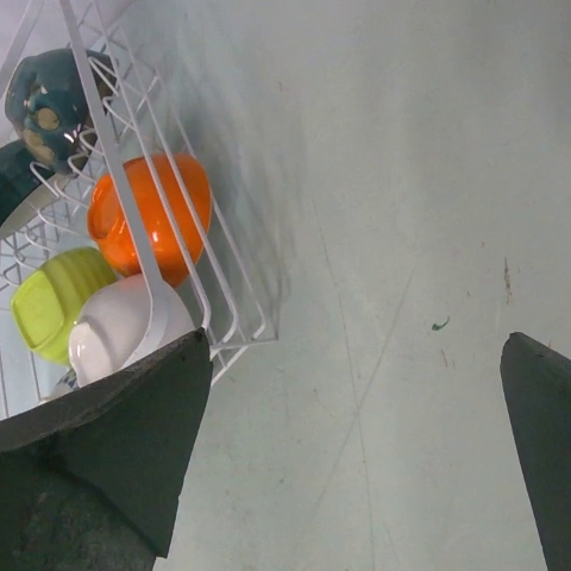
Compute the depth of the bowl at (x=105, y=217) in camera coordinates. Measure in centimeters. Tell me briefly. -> The depth of the bowl at (x=105, y=217) is 39.6 cm.
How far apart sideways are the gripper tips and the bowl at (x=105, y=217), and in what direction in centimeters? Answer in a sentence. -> The left-right offset of the bowl at (x=105, y=217) with respect to the end effector is 19.5 cm left.
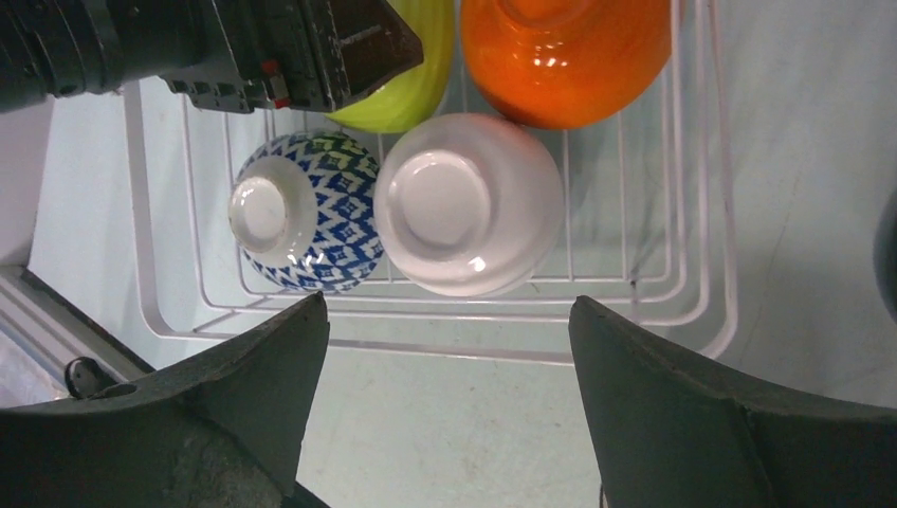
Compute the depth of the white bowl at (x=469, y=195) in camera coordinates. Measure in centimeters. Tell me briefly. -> The depth of the white bowl at (x=469, y=195) is 22.5 cm.
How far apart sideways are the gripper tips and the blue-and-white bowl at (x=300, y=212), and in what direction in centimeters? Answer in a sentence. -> The left-right offset of the blue-and-white bowl at (x=300, y=212) with respect to the end effector is 8.8 cm left.
